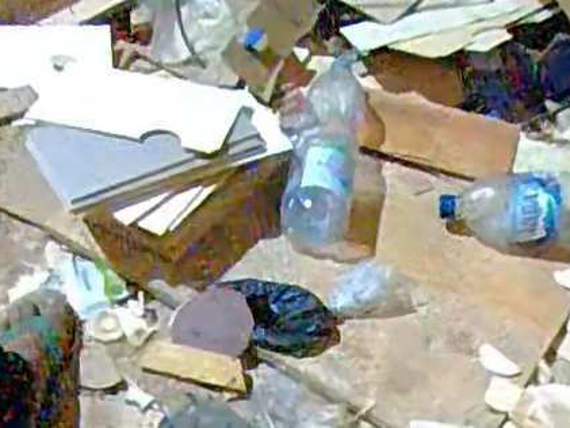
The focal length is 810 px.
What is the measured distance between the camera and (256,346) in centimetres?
91.6

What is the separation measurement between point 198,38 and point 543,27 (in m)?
0.524

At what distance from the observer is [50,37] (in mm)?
1182

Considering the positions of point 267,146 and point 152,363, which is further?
point 267,146

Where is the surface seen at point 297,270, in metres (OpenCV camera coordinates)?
(0.015, 0.067, 0.976)

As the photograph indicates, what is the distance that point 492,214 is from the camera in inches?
41.45

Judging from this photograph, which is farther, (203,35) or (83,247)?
(203,35)

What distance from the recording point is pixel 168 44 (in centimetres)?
132.8

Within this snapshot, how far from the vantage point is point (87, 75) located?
124.4cm

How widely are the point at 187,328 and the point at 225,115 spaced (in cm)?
35.8

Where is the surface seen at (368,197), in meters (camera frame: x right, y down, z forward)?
(0.112, -0.023, 1.096)

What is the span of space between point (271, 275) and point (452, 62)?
1.596ft

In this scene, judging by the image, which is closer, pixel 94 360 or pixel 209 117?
pixel 94 360

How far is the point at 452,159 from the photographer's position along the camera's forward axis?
1.280 meters

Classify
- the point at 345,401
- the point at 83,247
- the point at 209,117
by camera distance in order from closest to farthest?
the point at 345,401 → the point at 83,247 → the point at 209,117

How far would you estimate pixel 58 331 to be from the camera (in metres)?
0.943

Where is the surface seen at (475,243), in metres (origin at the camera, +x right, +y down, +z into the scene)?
(0.246, 0.037, 1.057)

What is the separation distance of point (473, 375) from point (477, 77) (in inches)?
19.98

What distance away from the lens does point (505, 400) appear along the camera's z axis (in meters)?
0.884

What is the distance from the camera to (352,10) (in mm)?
1285

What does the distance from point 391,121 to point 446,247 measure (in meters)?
0.278

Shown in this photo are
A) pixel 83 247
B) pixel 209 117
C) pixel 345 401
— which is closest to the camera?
pixel 345 401

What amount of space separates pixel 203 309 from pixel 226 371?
0.268 feet
